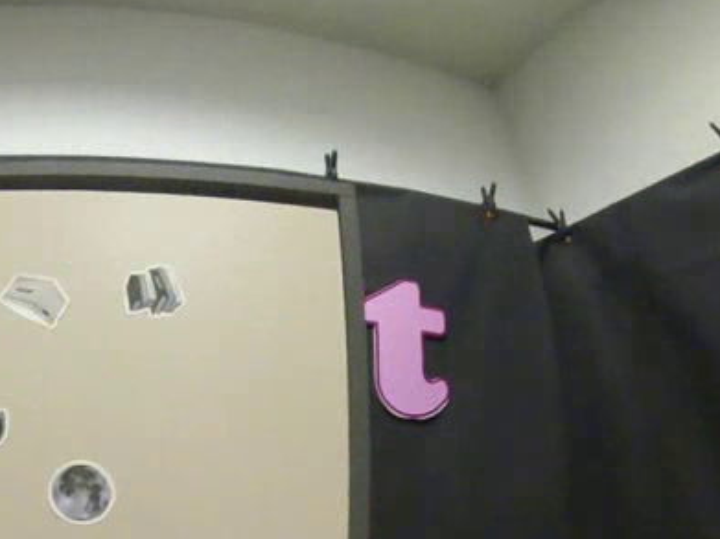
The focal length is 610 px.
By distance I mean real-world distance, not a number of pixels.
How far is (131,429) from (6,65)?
5.676 feet

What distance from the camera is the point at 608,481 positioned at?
976 millimetres

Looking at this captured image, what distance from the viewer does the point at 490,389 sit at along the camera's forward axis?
1.069m

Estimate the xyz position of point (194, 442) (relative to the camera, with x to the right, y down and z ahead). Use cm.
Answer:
(-11.3, 13.5, 37.7)

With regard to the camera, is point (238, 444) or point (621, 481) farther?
point (621, 481)

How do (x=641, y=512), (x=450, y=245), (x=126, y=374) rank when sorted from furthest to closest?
1. (x=450, y=245)
2. (x=641, y=512)
3. (x=126, y=374)

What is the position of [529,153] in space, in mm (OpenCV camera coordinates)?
(632, -507, 2086)

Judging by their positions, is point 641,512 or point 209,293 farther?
point 641,512

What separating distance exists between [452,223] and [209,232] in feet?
2.774

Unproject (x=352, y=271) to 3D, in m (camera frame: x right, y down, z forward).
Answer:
(-0.006, 0.002, 0.492)

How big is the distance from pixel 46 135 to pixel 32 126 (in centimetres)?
6.3

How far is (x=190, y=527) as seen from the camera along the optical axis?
1.139ft

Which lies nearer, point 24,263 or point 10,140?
point 24,263

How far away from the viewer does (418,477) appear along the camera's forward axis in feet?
3.062

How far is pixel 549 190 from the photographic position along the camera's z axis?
194.9 cm

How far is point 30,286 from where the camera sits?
15.25 inches

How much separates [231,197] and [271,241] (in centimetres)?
5.7

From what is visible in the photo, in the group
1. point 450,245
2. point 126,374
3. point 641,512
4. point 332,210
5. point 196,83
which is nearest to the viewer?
point 126,374

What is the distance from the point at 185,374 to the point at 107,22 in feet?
6.215

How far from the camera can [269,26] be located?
6.792 ft

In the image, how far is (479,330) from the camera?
1130 millimetres

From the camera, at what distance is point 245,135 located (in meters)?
1.702

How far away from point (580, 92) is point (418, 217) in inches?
45.06
